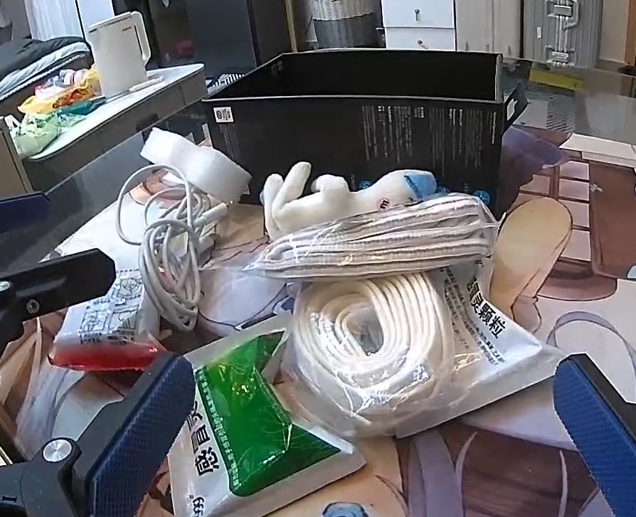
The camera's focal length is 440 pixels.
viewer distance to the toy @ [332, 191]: 220 mm.
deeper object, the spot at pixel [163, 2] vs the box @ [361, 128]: The spot at pixel [163, 2].
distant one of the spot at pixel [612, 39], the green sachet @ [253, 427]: The spot at pixel [612, 39].
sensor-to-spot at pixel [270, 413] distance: 142 mm.
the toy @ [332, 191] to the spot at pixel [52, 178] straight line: 881 mm.
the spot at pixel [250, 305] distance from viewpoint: 214 mm.
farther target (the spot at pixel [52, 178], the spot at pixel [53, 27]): The spot at pixel [53, 27].
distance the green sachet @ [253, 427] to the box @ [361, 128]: 159 mm.
